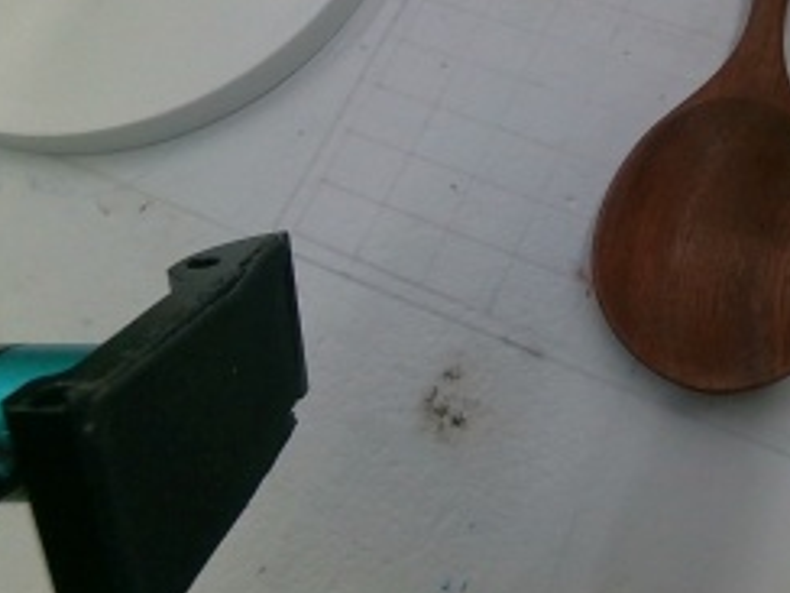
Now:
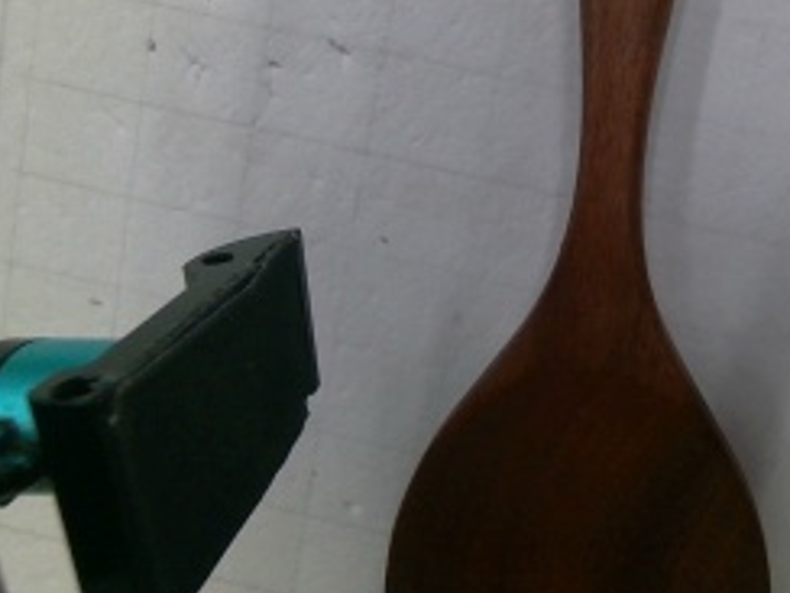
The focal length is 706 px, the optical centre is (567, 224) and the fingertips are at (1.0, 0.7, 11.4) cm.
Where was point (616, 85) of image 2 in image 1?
out of view
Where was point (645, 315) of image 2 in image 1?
[783, 80]
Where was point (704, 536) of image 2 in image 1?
out of view
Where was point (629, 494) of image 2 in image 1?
[764, 179]
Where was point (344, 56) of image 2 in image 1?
out of view
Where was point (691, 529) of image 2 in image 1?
out of view
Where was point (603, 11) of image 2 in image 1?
out of view
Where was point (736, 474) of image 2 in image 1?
out of view
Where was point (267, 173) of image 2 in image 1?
[566, 14]
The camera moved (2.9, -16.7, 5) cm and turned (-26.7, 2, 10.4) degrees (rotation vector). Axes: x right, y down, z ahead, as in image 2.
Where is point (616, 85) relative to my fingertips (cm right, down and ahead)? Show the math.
In image 1: out of view, so can't triangulate
Estimated depth: about 12.3 cm
Right of the camera = (x - centre x) * depth / focal length = (616 - 567) * 12.3 / 706 = 0.9 cm
Down from the camera = (y - centre y) * depth / focal length = (85 - 224) * 12.3 / 706 = -2.4 cm
From the fingertips = (right, down, depth) - fingertips = (0.9, -2.4, 12.3) - (1.0, 0.7, 11.4) = (-0.1, -3.1, 0.9) cm
Between the fingers? no
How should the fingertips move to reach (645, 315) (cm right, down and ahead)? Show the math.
In image 1: (783, 80)
Lens distortion: small
With the camera's turn undone = (783, 80) rotated by (26.7, -2, -10.4) degrees = (737, -375)
Parallax in y = -375 - 315 = -690 px
Pixels from centre = -375 - 224 = -599 px
Depth = (focal length * move down - pixels from centre * move ahead) / parallax = (706 * (-16.7) - (-599) * 5) / (-690) = (-11790.2 - (-2995)) / (-690) = -8795.2 / (-690) = 12.7 cm
Right of the camera = (x - centre x) * depth / focal length = (645 - 567) * 12.7 / 706 = 1.4 cm
Down from the camera = (y - centre y) * depth / focal length = (315 - 224) * 12.7 / 706 = 1.6 cm
From the fingertips = (right, down, depth) - fingertips = (1.4, 1.6, 12.7) - (1.0, 0.7, 11.4) = (0.4, 0.9, 1.3) cm
Between the fingers? maybe
